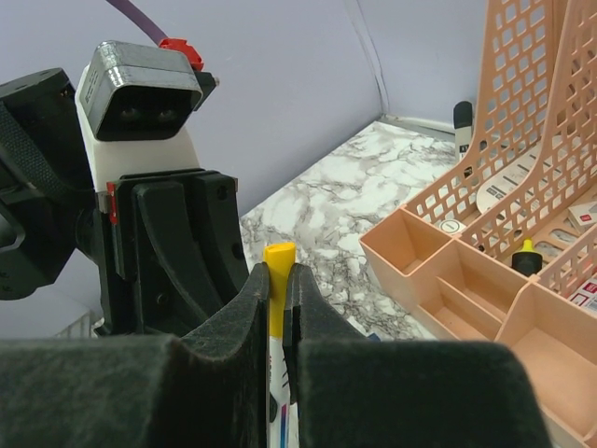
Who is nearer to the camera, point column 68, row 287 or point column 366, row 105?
point column 68, row 287
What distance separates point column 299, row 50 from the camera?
27.1 inches
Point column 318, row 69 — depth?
28.2 inches
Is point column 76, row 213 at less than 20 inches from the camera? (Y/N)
Y
